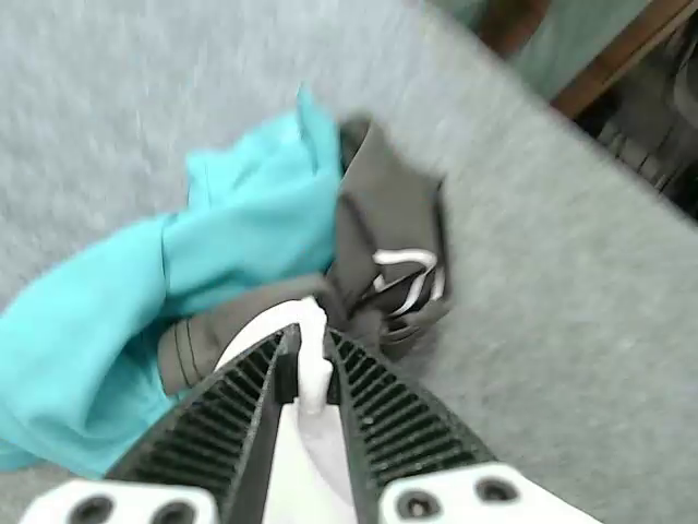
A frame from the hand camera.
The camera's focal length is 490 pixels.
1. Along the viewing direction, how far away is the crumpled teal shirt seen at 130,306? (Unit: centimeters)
25.8 cm.
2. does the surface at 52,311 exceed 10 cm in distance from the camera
Yes.
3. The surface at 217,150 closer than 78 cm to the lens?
Yes.
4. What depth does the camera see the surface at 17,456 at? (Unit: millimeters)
264 mm.
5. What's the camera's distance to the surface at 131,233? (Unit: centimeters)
27.4 cm.
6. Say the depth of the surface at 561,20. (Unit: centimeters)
78.6 cm.
